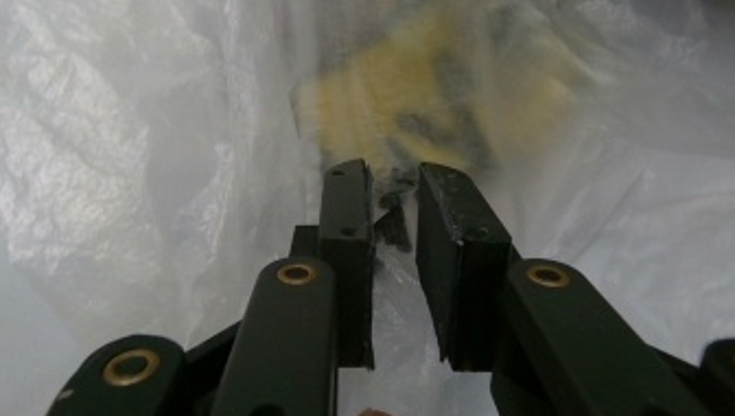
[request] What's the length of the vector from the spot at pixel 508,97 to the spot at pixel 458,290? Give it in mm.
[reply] 92 millimetres
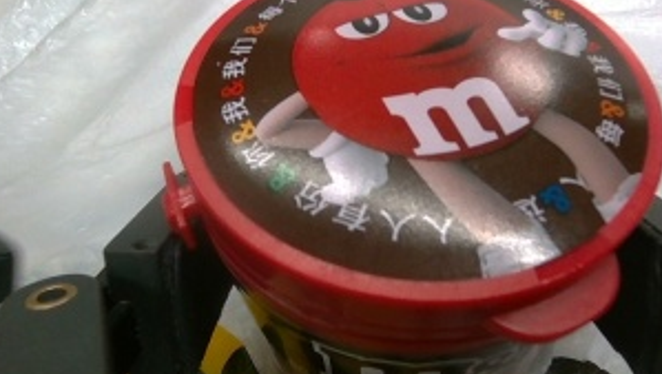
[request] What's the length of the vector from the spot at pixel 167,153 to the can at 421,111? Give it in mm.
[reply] 120 millimetres
